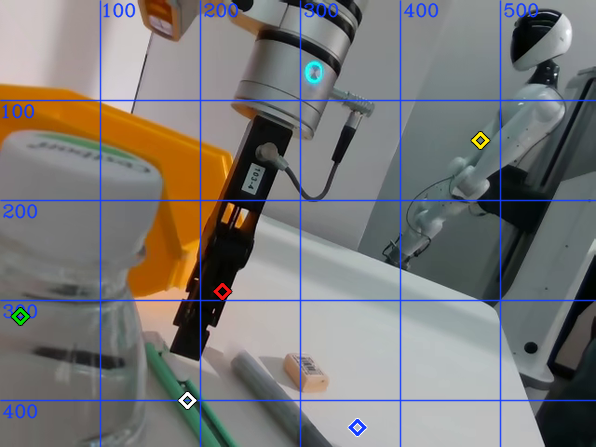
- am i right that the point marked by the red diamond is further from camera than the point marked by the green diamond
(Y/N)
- Y.
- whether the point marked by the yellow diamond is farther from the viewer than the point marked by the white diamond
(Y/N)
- Y.
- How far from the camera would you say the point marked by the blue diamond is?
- 389 mm.
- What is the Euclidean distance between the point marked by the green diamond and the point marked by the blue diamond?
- 316 mm.
